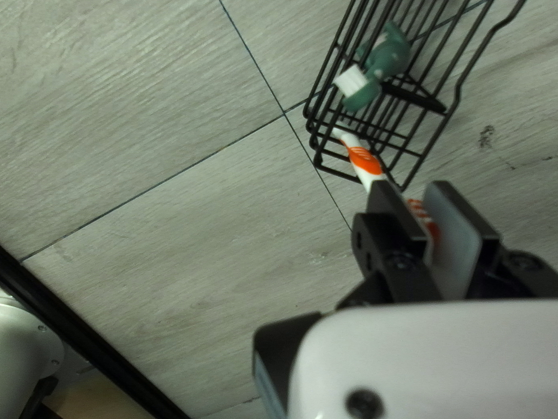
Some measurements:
### Find the depth of the green toothbrush at (389, 58). Use a full sentence.
The distance from the camera to the green toothbrush at (389, 58) is 8.5 inches.

### Please estimate how far point (545, 107) lies from the green toothbrush at (389, 58). Use a full sentence.
The green toothbrush at (389, 58) lies at a distance from point (545, 107) of about 7.7 inches.

### depth from camera for point (45, 332)
Use a full sentence.
From where the picture was taken, point (45, 332) is about 17.4 inches away.

### Work out which of point (281, 271) and point (216, 160) is closer to the camera. Use a full sentence.
When point (281, 271) and point (216, 160) are compared by distance to the camera, the closer is point (216, 160).

